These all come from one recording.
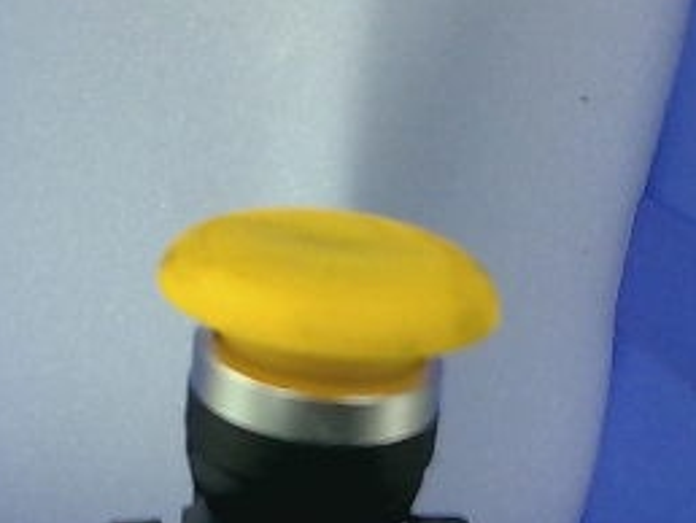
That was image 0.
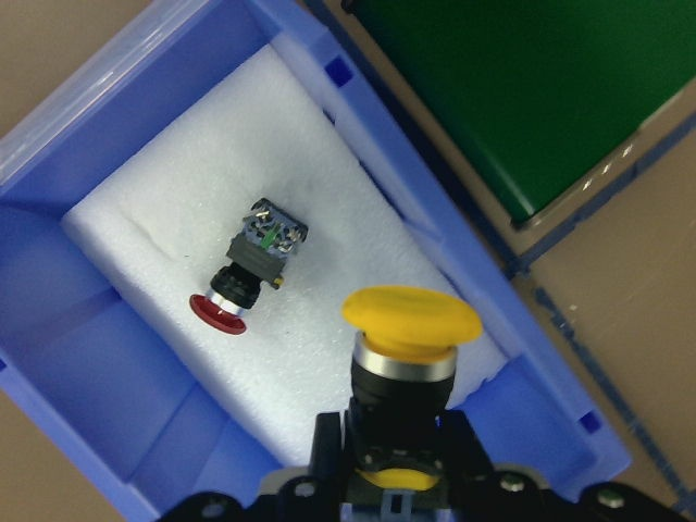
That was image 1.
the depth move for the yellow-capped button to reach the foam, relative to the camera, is farther
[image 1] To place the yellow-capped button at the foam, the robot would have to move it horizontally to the left in the image.
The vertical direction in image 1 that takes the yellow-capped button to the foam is up.
